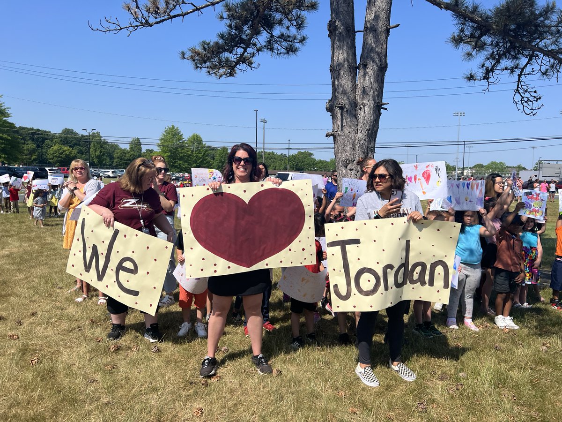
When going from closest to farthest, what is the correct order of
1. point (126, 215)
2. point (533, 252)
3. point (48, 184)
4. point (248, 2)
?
point (126, 215), point (533, 252), point (248, 2), point (48, 184)

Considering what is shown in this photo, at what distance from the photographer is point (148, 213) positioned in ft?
13.6

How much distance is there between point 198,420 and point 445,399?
6.93 ft

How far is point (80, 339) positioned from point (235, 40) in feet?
19.3

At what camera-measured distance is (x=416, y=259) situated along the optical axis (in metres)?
3.53

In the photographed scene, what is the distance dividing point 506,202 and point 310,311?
8.48 feet

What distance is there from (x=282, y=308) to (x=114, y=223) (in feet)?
9.24

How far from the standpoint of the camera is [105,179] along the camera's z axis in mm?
62031

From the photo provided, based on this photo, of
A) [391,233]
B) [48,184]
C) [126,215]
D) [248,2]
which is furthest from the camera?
[48,184]

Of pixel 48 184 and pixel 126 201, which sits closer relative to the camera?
pixel 126 201

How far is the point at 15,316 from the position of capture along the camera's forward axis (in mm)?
5066

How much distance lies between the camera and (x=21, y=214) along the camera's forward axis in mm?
16406

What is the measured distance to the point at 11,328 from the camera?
15.3 feet

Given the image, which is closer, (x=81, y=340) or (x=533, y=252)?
(x=81, y=340)

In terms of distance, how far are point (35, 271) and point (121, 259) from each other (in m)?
4.72

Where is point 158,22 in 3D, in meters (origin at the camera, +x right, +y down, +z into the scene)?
(-1.95, -3.00, 6.03)

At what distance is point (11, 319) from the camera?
4.96 meters

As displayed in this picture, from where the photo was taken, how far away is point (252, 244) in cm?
351

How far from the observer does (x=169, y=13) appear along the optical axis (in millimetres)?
5969

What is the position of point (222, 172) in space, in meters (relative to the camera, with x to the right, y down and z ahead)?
(-0.61, -0.40, 3.91)

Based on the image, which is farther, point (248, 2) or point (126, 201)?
point (248, 2)

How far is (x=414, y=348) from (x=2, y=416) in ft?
12.8

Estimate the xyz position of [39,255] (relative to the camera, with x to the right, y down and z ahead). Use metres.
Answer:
(-5.67, 1.04, 8.91)
